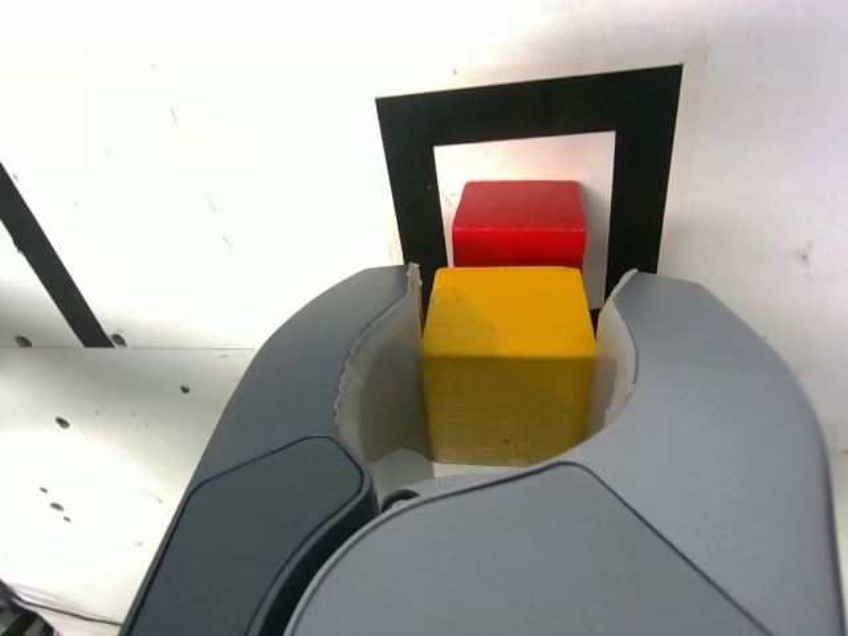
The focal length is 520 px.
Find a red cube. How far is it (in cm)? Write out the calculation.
Location: (528, 224)
Edge pixels: (454, 221), (585, 225)
Size in the image = sqrt((585 - 454)^2 + (225 - 221)^2) = 131 px
True size ≈ 3.9 cm
Depth = focal length * true size / size in the image = 520 * 3.9 / 131 = 15.5 cm
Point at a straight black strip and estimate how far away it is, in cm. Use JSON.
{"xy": [24, 231], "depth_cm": 24.1}
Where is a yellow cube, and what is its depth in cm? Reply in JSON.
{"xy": [508, 345], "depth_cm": 12.0}
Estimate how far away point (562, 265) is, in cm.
15.6
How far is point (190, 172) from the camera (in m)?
0.207
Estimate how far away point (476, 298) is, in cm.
13.4
